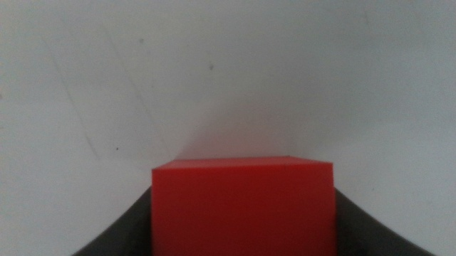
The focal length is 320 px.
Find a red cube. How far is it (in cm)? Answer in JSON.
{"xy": [239, 206], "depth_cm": 8.8}
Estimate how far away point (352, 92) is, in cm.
14.3
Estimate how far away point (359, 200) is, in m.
0.147
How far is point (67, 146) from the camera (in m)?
0.129
